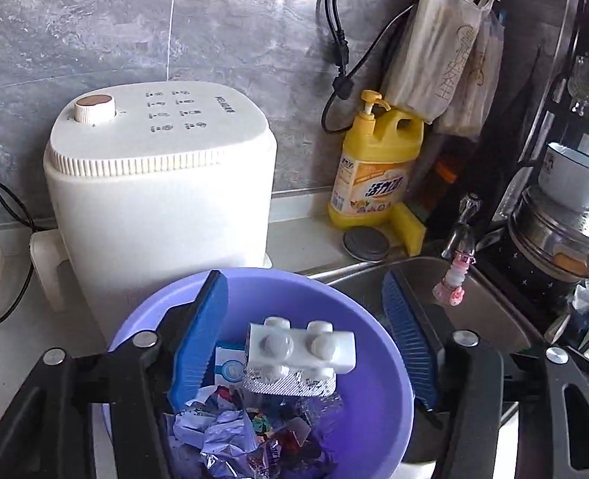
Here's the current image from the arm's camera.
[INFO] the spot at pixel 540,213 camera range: 424 mm
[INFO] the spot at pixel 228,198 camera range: 238 mm
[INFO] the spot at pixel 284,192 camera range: 558 mm
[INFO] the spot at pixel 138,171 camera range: 191 mm
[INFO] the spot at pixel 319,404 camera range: 247 mm
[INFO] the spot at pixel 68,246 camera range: 225 mm
